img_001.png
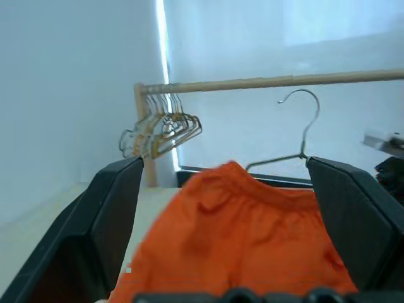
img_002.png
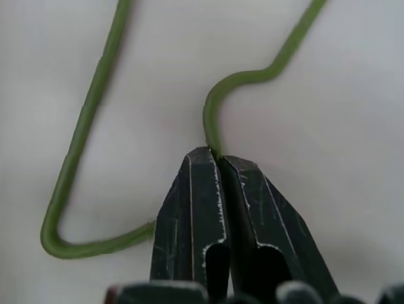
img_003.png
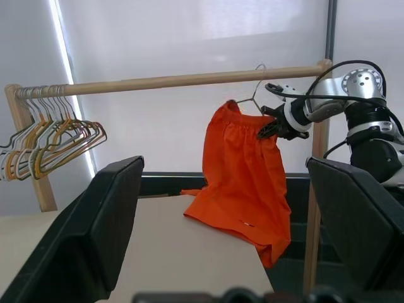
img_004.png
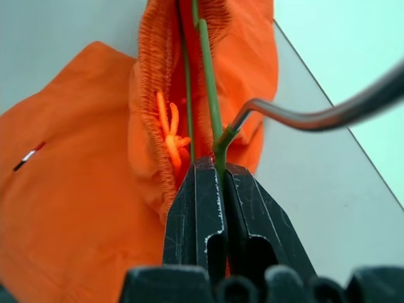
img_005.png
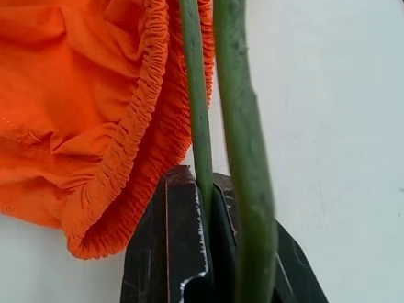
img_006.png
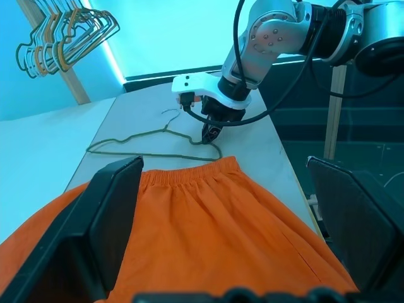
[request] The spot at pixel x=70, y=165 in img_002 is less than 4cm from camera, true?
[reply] No
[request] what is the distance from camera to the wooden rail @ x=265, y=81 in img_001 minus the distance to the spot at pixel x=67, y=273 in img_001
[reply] That's about 63.3cm.
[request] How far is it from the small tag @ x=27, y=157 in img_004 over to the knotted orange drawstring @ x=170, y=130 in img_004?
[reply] roughly 17.3cm
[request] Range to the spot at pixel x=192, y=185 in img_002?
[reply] Roughly 7.1cm from the viewpoint.
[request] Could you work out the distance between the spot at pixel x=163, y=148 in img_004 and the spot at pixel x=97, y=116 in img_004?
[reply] 16.2cm or so.
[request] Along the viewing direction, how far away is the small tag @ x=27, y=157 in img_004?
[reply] 23.1cm.
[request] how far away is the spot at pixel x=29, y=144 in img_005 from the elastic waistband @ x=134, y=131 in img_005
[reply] 5.3cm
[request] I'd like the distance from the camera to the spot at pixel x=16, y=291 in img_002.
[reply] Around 9.9cm.
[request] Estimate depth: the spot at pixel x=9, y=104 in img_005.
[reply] Somewhere near 13.7cm.
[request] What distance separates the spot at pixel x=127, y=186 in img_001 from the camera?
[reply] 8.3cm.
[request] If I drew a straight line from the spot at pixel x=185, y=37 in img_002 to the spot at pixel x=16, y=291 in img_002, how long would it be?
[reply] Around 10.3cm, point to point.
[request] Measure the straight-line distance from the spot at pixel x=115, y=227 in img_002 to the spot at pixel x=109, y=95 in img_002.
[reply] I'd say 4.5cm.
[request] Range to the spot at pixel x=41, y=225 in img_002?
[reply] 9.9cm or so.
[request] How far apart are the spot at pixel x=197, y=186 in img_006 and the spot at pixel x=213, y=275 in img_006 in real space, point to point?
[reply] ~12.9cm
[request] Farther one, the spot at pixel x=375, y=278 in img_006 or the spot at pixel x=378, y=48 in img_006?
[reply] The spot at pixel x=378, y=48 in img_006 is the farther one.
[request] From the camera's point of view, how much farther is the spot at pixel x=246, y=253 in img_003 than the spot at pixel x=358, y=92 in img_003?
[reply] It's 7.6cm farther away.
